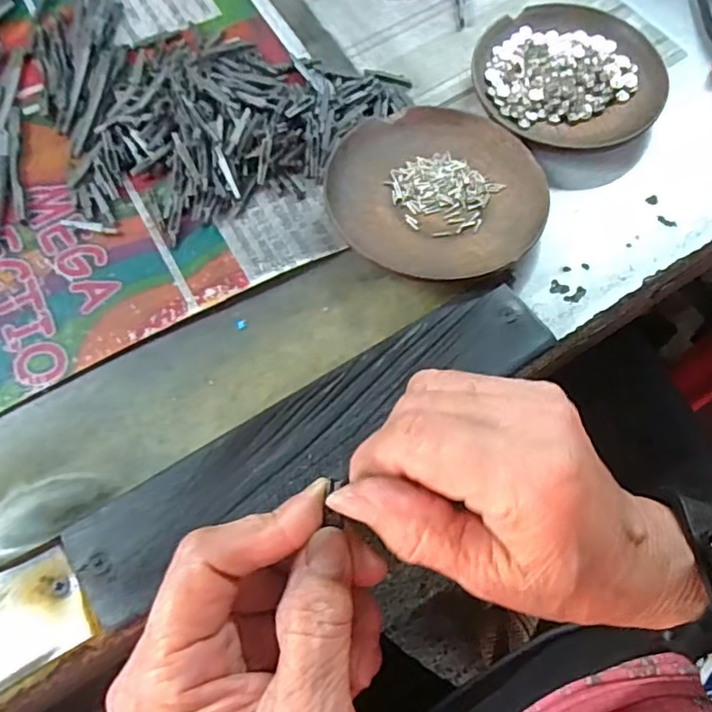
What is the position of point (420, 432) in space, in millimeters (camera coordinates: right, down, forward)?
(20, 22, 164)

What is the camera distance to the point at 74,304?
32.8 cm

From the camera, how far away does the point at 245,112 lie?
34.6 cm

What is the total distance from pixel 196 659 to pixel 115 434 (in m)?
0.150

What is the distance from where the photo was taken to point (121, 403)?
0.979ft

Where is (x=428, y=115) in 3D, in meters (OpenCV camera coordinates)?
(0.046, -0.135, 0.335)

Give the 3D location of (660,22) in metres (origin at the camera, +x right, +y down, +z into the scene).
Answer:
(0.208, -0.224, 0.370)

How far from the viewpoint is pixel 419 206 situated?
31.7 cm

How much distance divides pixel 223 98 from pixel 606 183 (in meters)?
0.218

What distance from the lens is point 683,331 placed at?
2.842 feet

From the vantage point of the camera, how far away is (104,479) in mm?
282

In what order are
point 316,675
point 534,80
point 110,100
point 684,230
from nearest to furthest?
1. point 316,675
2. point 684,230
3. point 534,80
4. point 110,100

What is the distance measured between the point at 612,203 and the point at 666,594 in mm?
221

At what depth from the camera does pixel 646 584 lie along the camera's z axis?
0.570ft

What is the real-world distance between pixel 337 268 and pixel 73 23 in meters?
0.244

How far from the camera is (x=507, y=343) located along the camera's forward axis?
0.270 meters

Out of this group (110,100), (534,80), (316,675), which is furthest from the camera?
(110,100)

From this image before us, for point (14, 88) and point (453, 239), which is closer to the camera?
point (453, 239)

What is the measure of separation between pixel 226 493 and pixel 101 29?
31.2cm

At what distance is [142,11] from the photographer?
0.421 metres

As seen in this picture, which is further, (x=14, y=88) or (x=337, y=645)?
(x=14, y=88)

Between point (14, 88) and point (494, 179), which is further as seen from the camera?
point (14, 88)

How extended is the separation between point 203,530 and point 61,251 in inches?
8.73
